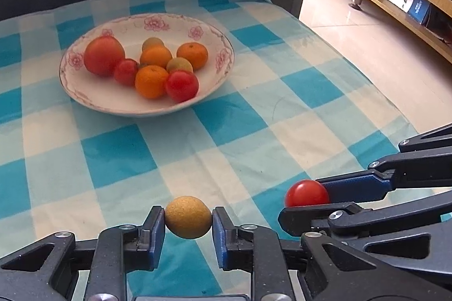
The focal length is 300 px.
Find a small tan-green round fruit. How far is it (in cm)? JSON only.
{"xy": [188, 218], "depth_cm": 14.3}
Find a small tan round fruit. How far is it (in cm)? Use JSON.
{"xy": [151, 41], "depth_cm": 31.4}
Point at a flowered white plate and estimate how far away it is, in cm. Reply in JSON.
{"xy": [101, 94], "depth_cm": 28.4}
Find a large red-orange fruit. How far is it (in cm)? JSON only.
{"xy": [103, 53], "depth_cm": 28.0}
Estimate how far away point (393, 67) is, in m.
0.863
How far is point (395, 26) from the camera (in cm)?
107.8
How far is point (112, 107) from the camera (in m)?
0.273
